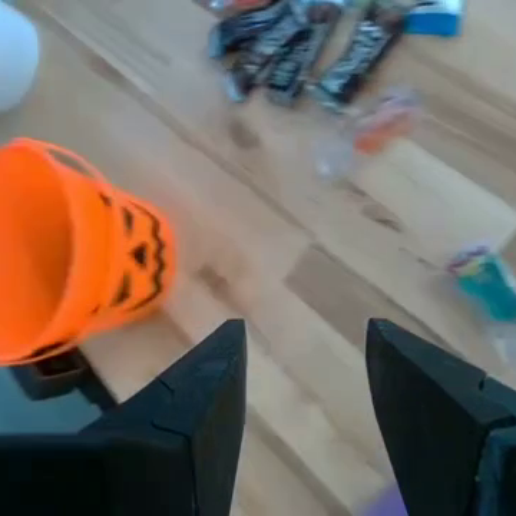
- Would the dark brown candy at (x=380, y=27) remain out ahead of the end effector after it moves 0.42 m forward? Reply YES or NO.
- NO
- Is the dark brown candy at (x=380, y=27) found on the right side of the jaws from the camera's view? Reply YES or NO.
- YES
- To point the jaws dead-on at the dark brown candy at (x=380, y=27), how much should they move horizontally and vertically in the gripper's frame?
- right by 0.064 m, then up by 0.091 m
